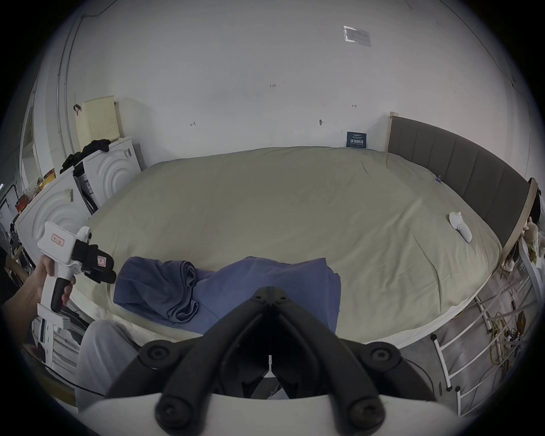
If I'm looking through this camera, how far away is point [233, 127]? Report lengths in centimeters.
Approximately 106.4 centimeters.
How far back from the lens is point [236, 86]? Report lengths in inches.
Approximately 34.7 inches.
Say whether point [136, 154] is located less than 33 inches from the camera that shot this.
No
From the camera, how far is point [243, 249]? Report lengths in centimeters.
The camera is 34.1 centimeters from point [243, 249].
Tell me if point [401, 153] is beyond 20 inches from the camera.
Yes
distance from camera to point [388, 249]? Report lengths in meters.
0.304 meters.
